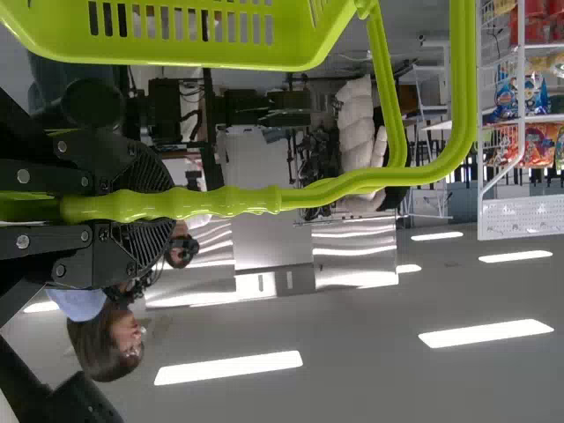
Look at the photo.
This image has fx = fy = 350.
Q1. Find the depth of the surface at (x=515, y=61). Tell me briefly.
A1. About 145 cm.

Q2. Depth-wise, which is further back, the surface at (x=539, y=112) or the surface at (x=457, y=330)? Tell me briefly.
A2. I'd go with the surface at (x=457, y=330).

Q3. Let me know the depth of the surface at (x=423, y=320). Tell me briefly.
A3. Estimated at 375 cm.

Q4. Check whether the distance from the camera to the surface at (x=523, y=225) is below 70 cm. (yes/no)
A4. no

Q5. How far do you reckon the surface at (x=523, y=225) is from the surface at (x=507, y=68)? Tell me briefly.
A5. Roughly 74 cm in a straight line.

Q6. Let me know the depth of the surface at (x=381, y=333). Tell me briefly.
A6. Its depth is about 350 cm.

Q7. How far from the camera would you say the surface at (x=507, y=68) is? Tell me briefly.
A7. Its depth is about 149 cm.

